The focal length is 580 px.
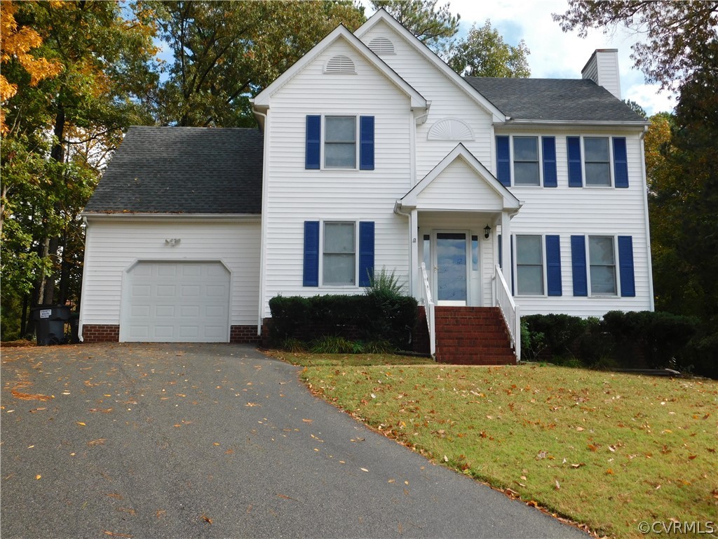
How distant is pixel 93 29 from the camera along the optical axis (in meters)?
20.3

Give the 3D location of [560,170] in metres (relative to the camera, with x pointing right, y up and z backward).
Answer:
(5.53, 2.70, -16.00)

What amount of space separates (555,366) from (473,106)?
7367 mm

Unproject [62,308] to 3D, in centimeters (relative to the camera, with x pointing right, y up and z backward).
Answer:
(-797, -104, -1566)

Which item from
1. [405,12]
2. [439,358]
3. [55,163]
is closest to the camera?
[439,358]

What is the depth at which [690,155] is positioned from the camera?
20.9m

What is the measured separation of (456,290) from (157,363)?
7687mm

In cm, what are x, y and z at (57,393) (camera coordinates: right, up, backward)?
(-415, -171, -804)

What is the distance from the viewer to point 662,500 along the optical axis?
5.20 meters

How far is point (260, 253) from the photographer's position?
1565 cm

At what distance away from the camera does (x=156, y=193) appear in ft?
53.2

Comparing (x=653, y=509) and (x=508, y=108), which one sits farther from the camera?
(x=508, y=108)

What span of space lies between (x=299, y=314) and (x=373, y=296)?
1.72 m

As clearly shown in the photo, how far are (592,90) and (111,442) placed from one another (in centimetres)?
1747

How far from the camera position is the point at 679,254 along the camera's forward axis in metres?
20.6

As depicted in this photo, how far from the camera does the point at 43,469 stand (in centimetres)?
529

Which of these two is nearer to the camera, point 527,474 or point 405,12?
point 527,474

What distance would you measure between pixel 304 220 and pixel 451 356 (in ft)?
16.5

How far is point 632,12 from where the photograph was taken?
14.8 meters

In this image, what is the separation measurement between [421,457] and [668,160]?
23.1 m

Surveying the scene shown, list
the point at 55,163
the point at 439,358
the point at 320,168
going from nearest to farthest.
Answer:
the point at 439,358, the point at 320,168, the point at 55,163

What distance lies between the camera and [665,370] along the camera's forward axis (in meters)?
13.5

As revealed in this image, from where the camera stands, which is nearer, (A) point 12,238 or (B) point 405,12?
(A) point 12,238
